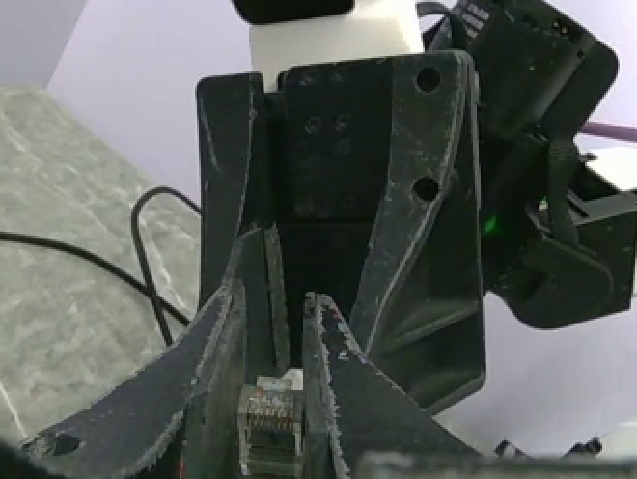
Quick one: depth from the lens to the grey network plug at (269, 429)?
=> about 131mm
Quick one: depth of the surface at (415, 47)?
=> about 240mm
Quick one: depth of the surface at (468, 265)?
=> about 224mm
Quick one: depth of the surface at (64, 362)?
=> about 531mm
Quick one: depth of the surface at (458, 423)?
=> about 846mm
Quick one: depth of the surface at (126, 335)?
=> about 600mm
